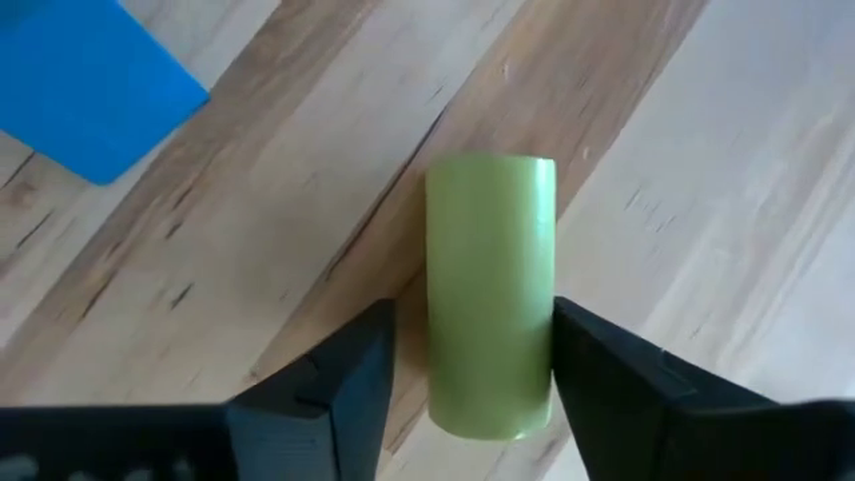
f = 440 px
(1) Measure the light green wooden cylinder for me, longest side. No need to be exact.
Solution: 6 cm.
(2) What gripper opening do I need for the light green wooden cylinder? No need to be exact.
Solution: 3 cm.
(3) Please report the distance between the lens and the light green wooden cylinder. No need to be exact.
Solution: 9 cm.
